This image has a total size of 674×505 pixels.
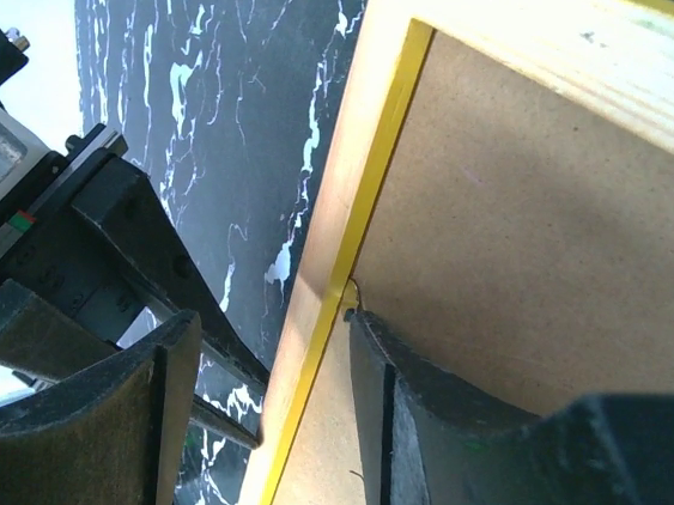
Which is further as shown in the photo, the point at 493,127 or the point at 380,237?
the point at 380,237

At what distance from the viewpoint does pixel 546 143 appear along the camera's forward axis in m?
0.10

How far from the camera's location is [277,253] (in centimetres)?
21.4

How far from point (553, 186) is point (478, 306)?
0.04 m

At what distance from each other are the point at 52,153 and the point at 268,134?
8.0cm

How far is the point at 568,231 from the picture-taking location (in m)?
0.10

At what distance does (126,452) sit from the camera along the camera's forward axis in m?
0.08

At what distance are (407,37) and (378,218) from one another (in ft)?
0.16

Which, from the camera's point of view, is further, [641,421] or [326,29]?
[326,29]

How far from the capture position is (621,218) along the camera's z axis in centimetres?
9.6

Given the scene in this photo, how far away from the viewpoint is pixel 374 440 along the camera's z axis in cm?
10.1

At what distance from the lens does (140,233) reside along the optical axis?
162mm

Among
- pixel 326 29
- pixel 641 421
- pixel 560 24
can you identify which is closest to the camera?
pixel 641 421

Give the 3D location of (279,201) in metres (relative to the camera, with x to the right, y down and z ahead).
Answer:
(-0.023, -0.020, 0.205)

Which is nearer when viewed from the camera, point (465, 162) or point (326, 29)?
point (465, 162)

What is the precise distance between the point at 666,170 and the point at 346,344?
10.5cm

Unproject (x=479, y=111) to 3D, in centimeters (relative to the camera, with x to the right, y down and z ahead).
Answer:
(3.0, -3.0, 11.3)

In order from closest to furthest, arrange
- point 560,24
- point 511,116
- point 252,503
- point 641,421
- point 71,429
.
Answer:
1. point 641,421
2. point 71,429
3. point 560,24
4. point 511,116
5. point 252,503

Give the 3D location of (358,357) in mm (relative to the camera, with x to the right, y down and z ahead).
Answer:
(5, 25, 124)

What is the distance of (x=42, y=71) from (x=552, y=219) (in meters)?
0.54

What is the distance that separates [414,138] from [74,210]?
10.1 centimetres

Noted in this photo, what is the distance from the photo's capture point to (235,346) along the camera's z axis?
0.20 meters

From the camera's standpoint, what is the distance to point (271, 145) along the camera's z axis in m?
0.20
